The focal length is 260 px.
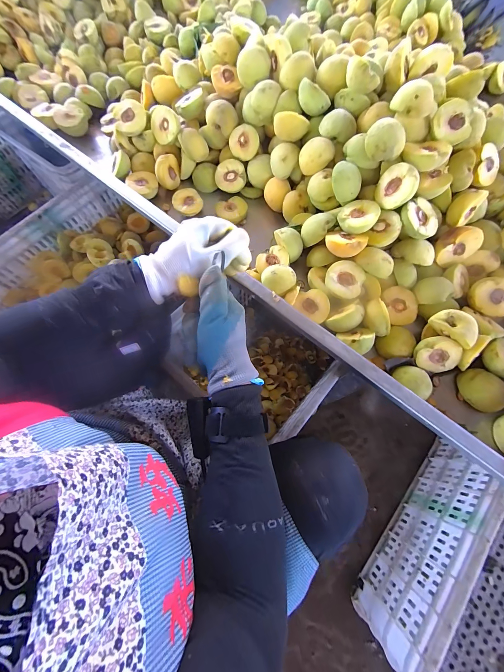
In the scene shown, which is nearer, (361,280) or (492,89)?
(361,280)

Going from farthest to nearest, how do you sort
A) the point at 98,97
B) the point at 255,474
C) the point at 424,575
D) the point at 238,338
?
the point at 98,97 > the point at 424,575 > the point at 238,338 > the point at 255,474

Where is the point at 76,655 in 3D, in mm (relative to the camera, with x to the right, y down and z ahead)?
(-82, 149, 123)

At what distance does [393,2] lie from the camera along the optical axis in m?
0.70

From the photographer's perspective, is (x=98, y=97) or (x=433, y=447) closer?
(x=98, y=97)

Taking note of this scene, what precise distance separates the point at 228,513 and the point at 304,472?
0.10 meters

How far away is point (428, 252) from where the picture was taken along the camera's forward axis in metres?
0.40

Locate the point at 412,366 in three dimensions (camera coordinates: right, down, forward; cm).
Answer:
(23.6, 4.5, 38.7)

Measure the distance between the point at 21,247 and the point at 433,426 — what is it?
3.146 feet

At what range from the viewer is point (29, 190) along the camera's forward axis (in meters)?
1.02

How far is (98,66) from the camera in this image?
25.26 inches

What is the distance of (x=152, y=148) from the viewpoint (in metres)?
0.53

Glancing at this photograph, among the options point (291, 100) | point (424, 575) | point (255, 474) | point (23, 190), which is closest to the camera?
point (255, 474)

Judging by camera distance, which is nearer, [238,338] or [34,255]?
[238,338]

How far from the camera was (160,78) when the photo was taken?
0.55 meters

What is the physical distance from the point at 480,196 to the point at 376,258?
17.1cm

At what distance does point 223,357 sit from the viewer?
287mm

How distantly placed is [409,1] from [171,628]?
49.10 inches

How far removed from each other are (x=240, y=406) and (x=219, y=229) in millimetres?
214

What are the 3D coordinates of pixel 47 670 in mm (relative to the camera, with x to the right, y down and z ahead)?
(-85, 140, 110)

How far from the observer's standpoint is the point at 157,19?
0.68 m

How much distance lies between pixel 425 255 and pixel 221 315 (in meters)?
0.33

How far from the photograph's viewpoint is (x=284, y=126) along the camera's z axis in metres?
0.44
